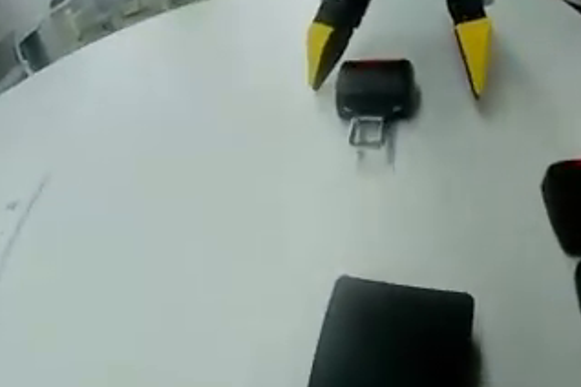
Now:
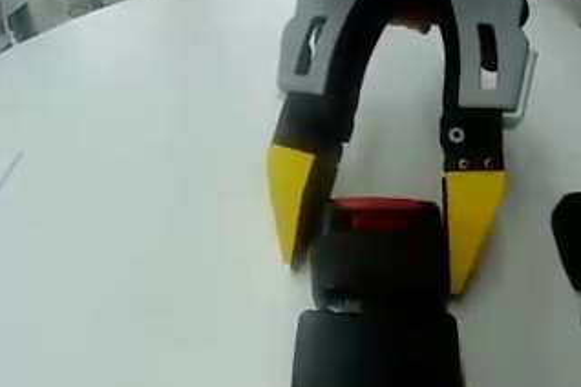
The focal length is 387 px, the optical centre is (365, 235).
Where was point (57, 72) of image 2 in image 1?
[76, 95]
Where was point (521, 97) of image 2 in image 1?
moved
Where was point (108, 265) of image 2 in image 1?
[137, 261]
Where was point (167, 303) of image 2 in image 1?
[190, 289]
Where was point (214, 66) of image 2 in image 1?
[225, 78]
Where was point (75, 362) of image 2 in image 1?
[109, 347]
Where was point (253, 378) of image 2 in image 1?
[267, 348]
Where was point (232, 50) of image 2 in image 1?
[241, 61]
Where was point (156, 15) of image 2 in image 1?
[166, 35]
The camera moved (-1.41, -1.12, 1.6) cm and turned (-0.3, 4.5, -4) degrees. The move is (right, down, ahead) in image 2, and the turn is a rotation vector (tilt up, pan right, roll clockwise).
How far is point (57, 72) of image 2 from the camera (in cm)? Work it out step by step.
In image 1: (76, 95)
Lens distortion: too large to triangulate
Estimated depth ≈ 32.8 cm
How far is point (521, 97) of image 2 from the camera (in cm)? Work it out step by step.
In image 1: it moved, so can't triangulate
Estimated depth ≈ 13.5 cm
